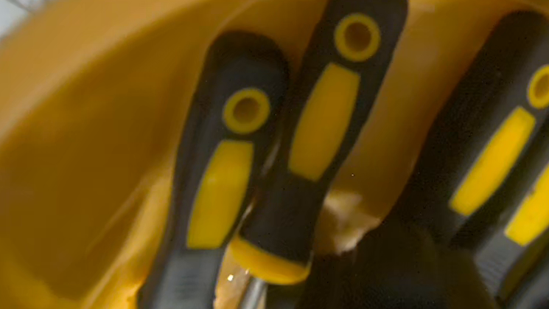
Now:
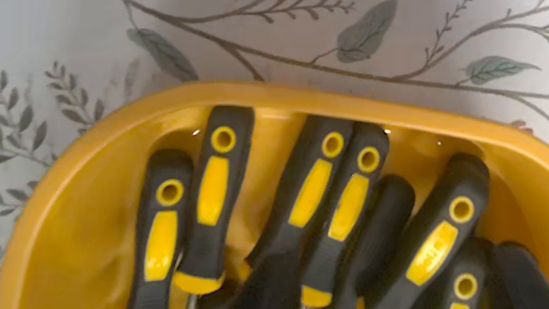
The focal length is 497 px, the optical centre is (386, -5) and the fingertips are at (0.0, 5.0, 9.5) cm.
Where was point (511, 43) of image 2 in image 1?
out of view
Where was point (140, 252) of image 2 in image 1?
[182, 199]
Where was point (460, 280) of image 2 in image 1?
out of view
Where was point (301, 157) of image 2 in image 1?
[489, 96]
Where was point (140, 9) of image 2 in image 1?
out of view
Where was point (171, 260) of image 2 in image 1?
[232, 220]
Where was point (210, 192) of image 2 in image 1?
[318, 126]
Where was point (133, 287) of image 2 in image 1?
[164, 251]
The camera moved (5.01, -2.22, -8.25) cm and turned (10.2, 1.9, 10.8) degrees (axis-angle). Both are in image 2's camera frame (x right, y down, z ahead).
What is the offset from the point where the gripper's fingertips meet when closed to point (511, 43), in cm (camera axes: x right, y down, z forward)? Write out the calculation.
Match in image 1: out of view, so can't triangulate
Estimated depth ≈ 20.6 cm
Right of the camera = (x − centre x) × depth ÷ focal length = (511 − 386) × 20.6 ÷ 497 = 5.2 cm
Down from the camera = (y − centre y) × depth ÷ focal length = (43 − (-5)) × 20.6 ÷ 497 = 2.0 cm
From the fingertips = (right, down, depth) − fingertips = (5.2, 2.0, 20.6) − (0.0, 5.0, 9.5) = (5.2, -3.0, 11.1) cm
Would the fingertips close on that exact spot? no
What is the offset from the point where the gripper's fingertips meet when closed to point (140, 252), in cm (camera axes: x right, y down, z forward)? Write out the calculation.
Match in image 1: (182, 199)
Lens distortion: small, but non-square pixels can throw off triangulation
Estimated depth ≈ 16.8 cm
Right of the camera ≈ -8.3 cm
Down from the camera ≈ 8.1 cm
From the fingertips = (right, down, depth) − fingertips = (-8.3, 8.1, 16.8) − (0.0, 5.0, 9.5) = (-8.3, 3.1, 7.3) cm
Would the fingertips close on that exact spot? no
